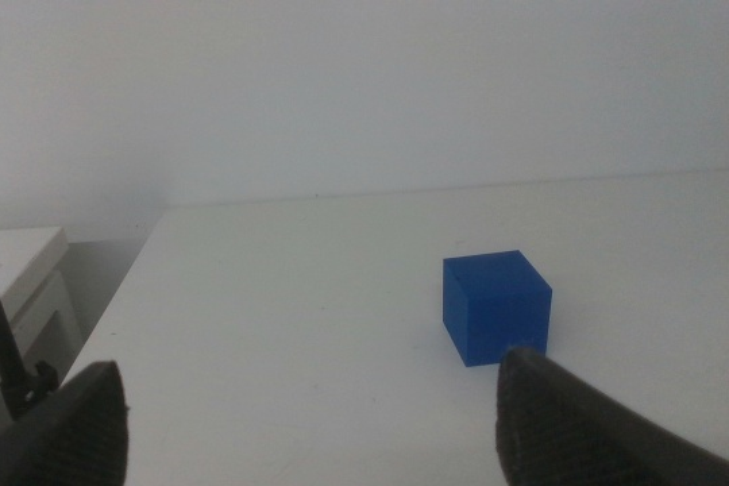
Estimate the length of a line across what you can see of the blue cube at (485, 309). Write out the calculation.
True size ~ 6.8 cm
Endpoints: (443, 314), (549, 302)
Size in pixels = sqrt((549 - 443)**2 + (314 - 302)**2) = 107 px
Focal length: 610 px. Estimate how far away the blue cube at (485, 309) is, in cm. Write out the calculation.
Depth = focal length * true size / size in pixels = 610 * 6.8 / 107 = 38.8 cm
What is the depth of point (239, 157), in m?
0.634
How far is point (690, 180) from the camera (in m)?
0.593
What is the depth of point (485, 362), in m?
0.384
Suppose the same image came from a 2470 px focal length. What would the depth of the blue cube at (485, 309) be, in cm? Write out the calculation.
Depth = focal length * true size / size in pixels = 2470 * 6.8 / 107 = 157.0 cm
